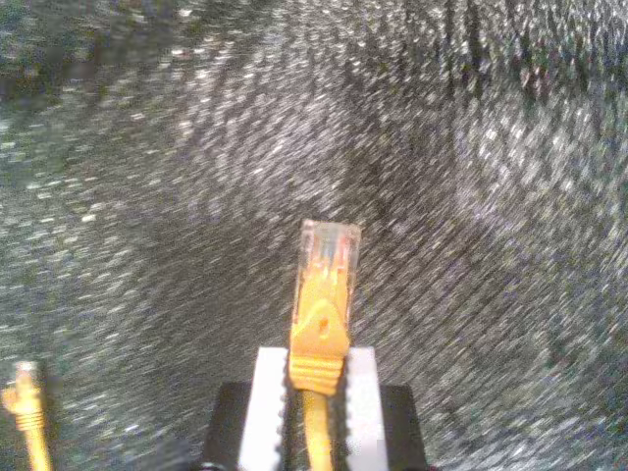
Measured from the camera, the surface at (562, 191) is 29.6 cm away.
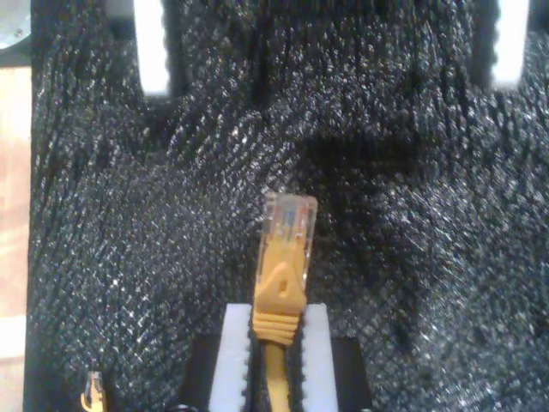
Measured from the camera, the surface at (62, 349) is 40.5 cm away.
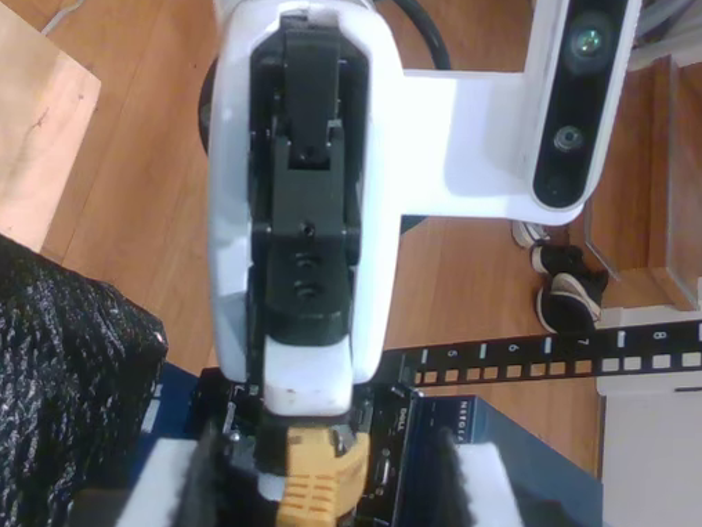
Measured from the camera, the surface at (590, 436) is 279.1 cm away.
